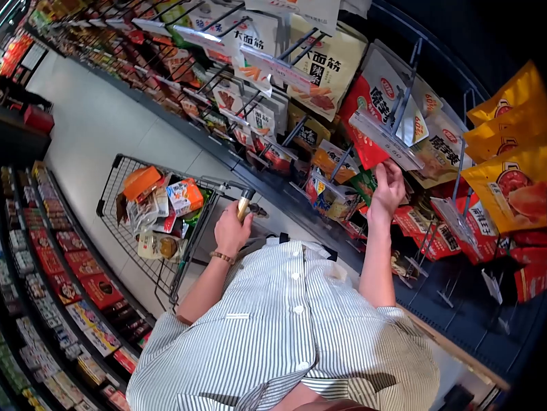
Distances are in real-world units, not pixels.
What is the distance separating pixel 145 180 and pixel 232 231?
1.897ft

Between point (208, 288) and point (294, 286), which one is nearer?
point (294, 286)

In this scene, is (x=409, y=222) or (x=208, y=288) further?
(x=409, y=222)

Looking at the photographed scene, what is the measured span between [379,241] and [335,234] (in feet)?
3.23

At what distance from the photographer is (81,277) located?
1.10 metres

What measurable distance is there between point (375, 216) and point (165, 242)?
80.0 centimetres

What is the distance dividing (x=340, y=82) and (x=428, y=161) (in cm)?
27.0

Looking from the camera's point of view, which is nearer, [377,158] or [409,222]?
[377,158]

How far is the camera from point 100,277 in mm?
1274

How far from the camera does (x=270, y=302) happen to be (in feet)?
0.89

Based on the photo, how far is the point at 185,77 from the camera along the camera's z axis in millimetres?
812

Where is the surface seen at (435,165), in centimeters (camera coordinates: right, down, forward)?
(38.7, -9.2, 37.7)

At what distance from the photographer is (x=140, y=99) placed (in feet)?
4.96

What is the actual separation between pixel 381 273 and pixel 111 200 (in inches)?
49.09

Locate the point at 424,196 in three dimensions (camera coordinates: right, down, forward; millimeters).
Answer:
(509, -30, 568)

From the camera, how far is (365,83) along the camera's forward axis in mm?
341

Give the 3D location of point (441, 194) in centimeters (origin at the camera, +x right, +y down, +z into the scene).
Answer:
(52.0, -3.4, 48.7)

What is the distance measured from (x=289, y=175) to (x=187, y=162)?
82.5 centimetres

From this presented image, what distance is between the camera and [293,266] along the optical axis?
0.39 meters

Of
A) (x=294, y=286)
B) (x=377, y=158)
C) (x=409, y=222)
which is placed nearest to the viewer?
(x=294, y=286)

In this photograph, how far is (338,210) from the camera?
0.98 metres

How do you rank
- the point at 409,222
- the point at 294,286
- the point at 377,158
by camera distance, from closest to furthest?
the point at 294,286 → the point at 377,158 → the point at 409,222

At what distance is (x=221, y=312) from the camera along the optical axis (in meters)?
0.25
